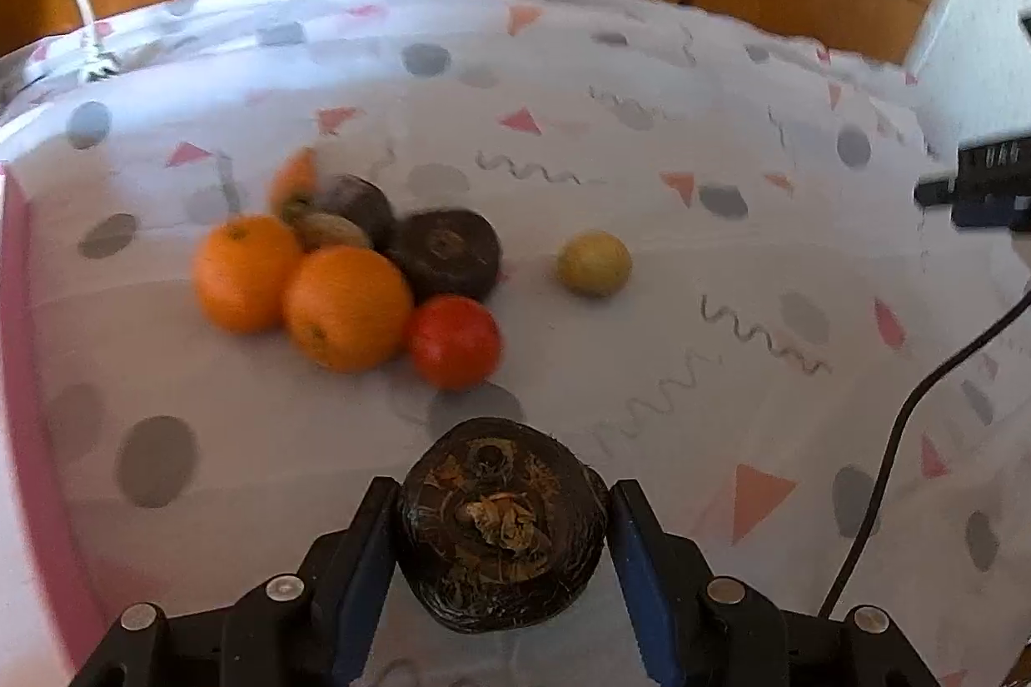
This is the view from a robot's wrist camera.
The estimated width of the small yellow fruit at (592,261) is 1.1 inches.
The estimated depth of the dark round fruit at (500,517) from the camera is 3.8 inches.
